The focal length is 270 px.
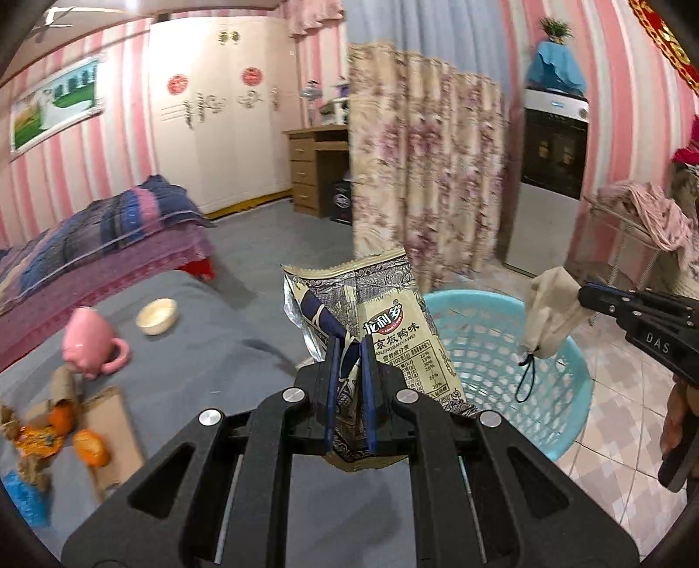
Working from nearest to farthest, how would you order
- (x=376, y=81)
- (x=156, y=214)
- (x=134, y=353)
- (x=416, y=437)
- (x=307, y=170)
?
(x=416, y=437) → (x=134, y=353) → (x=376, y=81) → (x=156, y=214) → (x=307, y=170)

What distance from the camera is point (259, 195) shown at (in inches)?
102.15

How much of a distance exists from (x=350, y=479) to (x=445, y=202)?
3.091ft

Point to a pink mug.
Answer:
(88,341)

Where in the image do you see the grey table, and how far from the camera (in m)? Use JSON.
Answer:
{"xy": [210, 350], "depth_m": 0.262}

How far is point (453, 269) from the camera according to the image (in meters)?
1.161

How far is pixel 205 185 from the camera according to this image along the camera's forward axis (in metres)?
2.153

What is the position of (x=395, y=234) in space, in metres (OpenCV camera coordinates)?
(0.142, -0.132, 0.811)

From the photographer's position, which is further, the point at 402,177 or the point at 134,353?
the point at 402,177

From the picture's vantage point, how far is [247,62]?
1.863 m

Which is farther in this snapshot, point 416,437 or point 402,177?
point 402,177

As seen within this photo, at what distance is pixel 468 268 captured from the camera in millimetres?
1194

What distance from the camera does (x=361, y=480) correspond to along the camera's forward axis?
155 mm

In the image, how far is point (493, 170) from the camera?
0.996 meters

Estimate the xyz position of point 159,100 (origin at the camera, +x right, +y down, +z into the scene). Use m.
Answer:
(-1.633, -1.532, 1.502)

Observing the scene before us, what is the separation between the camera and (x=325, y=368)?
9.4 cm

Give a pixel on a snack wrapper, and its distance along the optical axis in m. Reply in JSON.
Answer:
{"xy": [393, 315], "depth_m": 0.133}

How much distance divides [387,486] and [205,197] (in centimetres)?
263.7

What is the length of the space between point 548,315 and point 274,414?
0.236 metres

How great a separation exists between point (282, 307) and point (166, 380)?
939mm
